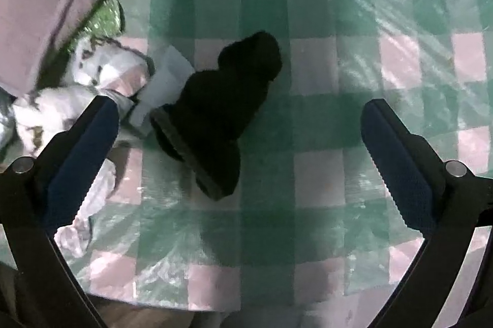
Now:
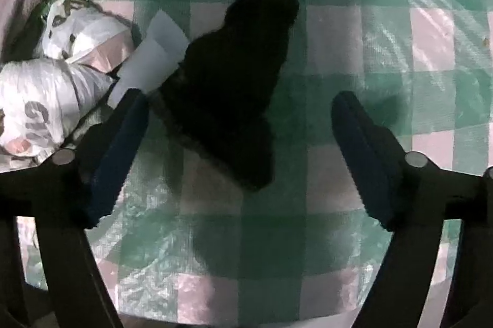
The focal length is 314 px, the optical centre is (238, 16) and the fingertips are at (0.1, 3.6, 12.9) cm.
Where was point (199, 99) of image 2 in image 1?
[203, 116]
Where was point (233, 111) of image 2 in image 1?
[231, 125]
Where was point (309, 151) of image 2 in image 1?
[295, 157]
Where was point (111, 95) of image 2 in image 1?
[131, 114]
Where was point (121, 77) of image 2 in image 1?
[140, 100]
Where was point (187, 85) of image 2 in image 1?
[189, 106]
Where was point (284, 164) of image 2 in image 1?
[274, 169]
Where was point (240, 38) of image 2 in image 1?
[235, 67]
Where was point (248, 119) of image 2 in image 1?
[243, 132]
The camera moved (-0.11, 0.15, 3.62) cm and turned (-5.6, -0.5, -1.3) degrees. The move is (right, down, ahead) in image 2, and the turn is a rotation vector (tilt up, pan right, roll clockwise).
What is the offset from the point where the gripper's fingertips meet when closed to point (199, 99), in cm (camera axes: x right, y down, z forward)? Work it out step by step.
In image 1: (203, 116)
Lens distortion: too large to triangulate
Depth ~ 13.7 cm
Right of the camera = (x - centre x) * depth / focal length = (199 - 238) * 13.7 / 314 = -1.7 cm
Down from the camera = (y - centre y) * depth / focal length = (99 - 16) * 13.7 / 314 = 3.6 cm
From the fingertips = (right, down, depth) - fingertips = (-1.7, 3.6, 13.7) - (0.1, 3.6, 12.9) = (-1.8, 0.0, 0.8) cm
Would closing now pinch that exact spot? maybe
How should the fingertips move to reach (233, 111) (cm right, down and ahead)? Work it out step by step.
In image 1: (231, 125)
Lens distortion: too large to triangulate
Depth ~ 13.5 cm
Right of the camera = (x - centre x) * depth / focal length = (233 - 238) * 13.5 / 314 = -0.2 cm
Down from the camera = (y - centre y) * depth / focal length = (111 - 16) * 13.5 / 314 = 4.1 cm
From the fingertips = (right, down, depth) - fingertips = (-0.2, 4.1, 13.5) - (0.1, 3.6, 12.9) = (-0.3, 0.5, 0.6) cm
Would closing now pinch that exact spot? yes
